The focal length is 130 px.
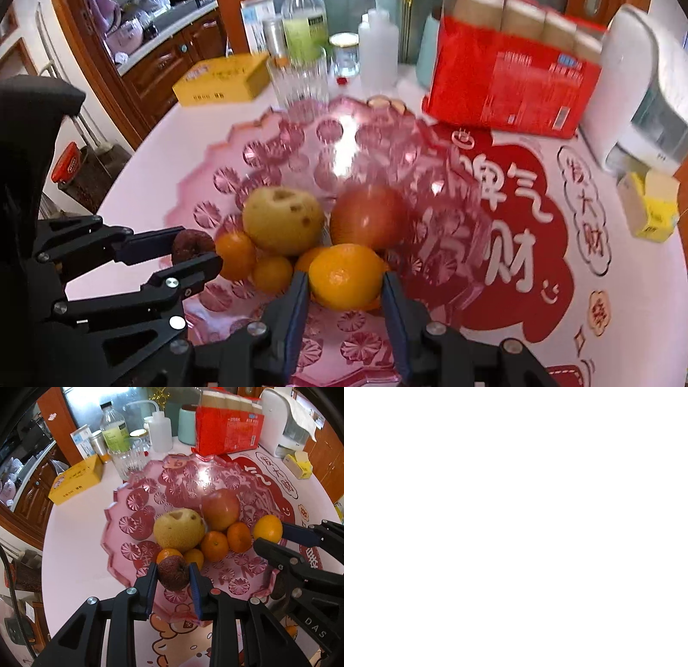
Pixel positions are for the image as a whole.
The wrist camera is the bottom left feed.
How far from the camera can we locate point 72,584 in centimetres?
20.0

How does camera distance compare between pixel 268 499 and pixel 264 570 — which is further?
pixel 268 499

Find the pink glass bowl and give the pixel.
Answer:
(120, 525)

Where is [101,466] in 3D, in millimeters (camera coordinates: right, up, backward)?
(-214, 206, -327)

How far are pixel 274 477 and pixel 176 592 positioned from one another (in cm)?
41.4

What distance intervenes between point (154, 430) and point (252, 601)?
1.302ft

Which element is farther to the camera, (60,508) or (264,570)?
(60,508)

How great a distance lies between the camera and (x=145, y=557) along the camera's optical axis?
0.613ft

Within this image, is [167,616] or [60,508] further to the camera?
[60,508]

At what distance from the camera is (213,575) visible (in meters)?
0.176

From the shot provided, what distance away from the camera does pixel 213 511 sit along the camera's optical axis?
0.184 meters

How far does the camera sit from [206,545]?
0.182 meters

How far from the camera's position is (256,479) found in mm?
189

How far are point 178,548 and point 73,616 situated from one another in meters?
0.141

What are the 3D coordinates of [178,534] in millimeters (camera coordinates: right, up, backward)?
(9, -2, -166)

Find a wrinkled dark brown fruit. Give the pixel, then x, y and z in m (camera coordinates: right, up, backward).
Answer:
[173, 573], at (0.002, -0.032, -0.102)

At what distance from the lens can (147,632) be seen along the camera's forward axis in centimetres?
16.4

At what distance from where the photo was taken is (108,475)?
32.0 cm

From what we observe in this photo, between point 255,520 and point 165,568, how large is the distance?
18.0 cm
